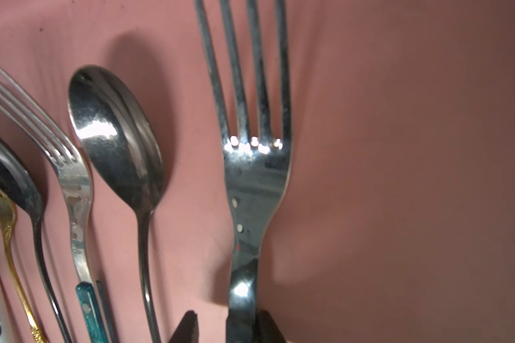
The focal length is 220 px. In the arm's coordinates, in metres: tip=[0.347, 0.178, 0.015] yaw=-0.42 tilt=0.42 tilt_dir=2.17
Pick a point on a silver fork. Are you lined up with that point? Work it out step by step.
Silver fork: pixel (257, 159)
Spot straight below the gripper: (227, 323)
Offset right in the image ≈ 0.011 m
Offset up in the image ≈ 0.065 m
Image right, in the arm's axes = (cos(yaw), sin(yaw)) = (cos(-0.42), sin(-0.42)) = (0.913, -0.408)
Image up, in the arm's axes = (-sin(yaw), cos(yaw)) = (0.408, 0.913)
Move = offset right × image right + offset up × image up = 0.011 × (0.913, -0.408) + 0.065 × (0.408, 0.913) = (0.037, 0.055) m
New position = tip + move = (0.347, 0.178) + (0.037, 0.055) = (0.384, 0.233) m
Length of the move = √(0.037² + 0.055²) = 0.066 m
Lined up (within 0.02 m)? 0.066 ≥ 0.02, so no
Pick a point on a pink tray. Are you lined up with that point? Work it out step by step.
Pink tray: pixel (401, 289)
Spot straight below the gripper: (227, 323)
Offset right in the image ≈ 0.059 m
Offset up in the image ≈ 0.027 m
Image right, in the arm's axes = (cos(yaw), sin(yaw)) = (cos(-0.42), sin(-0.42)) = (0.913, -0.408)
Image up, in the arm's axes = (-sin(yaw), cos(yaw)) = (0.408, 0.913)
Move = offset right × image right + offset up × image up = 0.059 × (0.913, -0.408) + 0.027 × (0.408, 0.913) = (0.065, 0.001) m
New position = tip + move = (0.347, 0.178) + (0.065, 0.001) = (0.412, 0.179) m
Length of the move = √(0.065² + 0.001²) = 0.065 m
Lined up (within 0.02 m)? 0.065 ≥ 0.02, so no
